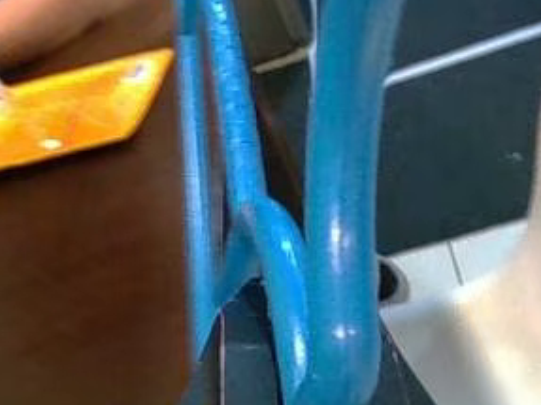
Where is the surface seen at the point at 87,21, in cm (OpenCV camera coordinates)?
(-15.4, -15.0, 63.5)

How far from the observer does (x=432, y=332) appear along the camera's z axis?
634 millimetres

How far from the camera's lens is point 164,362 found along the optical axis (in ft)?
0.873

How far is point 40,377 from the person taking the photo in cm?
28.6

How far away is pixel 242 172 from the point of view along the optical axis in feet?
0.360

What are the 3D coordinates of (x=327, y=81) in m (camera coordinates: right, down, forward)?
(0.004, -0.010, 0.063)

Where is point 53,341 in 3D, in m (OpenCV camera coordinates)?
(-0.086, 0.055, 0.301)

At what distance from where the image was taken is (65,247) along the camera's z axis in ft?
1.176

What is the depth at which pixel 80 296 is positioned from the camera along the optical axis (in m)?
0.321

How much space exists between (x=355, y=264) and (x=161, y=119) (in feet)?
1.255

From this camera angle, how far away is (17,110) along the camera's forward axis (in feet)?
1.653

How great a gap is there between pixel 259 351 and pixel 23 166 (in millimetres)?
407

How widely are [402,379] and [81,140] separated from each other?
1.263 feet

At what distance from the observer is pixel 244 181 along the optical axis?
0.353ft

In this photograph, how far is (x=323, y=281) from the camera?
0.223 ft
